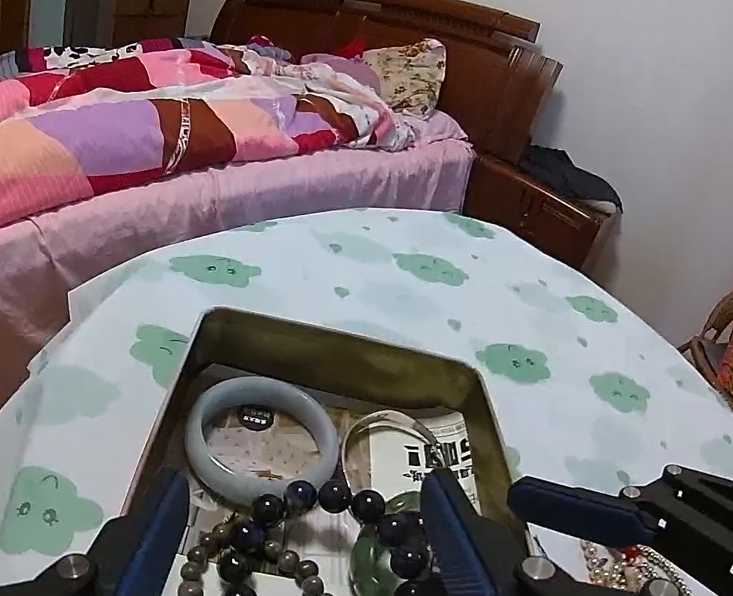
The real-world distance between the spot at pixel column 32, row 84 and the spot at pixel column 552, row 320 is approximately 109.6 centimetres.
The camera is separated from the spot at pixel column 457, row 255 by 44.4 centimetres.
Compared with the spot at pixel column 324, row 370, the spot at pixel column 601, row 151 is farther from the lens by 143.6 centimetres.
